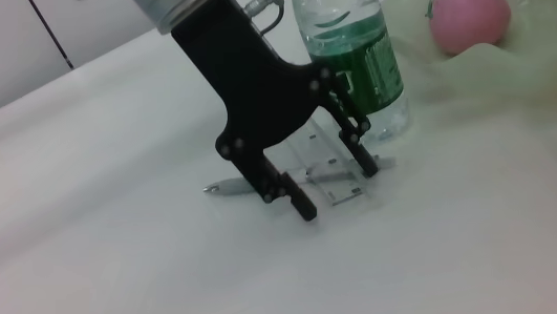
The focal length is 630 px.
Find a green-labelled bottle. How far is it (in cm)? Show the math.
Position in the image: (348, 32)
Edges: (299, 31), (380, 6)
Apparent size = √((380 - 299)² + (31 - 6)²) = 85 px
Actual size ≈ 5.9 cm
Depth = focal length · actual size / apparent size = 630 · 5.9 / 85 = 43.7 cm
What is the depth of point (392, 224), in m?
0.401
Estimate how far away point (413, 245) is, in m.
0.380
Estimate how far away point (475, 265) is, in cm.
35.3
